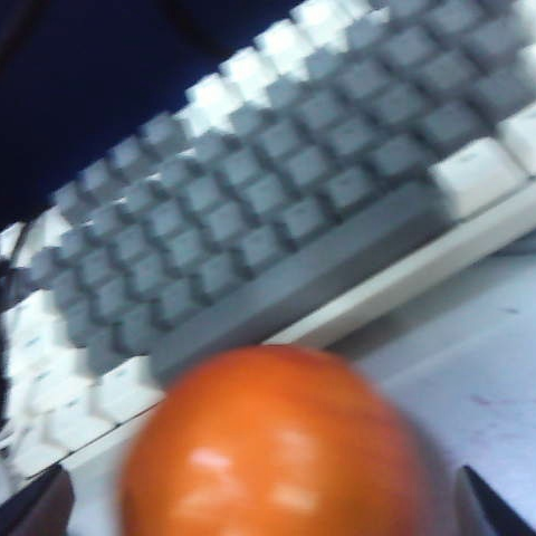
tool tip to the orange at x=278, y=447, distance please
1.2 cm

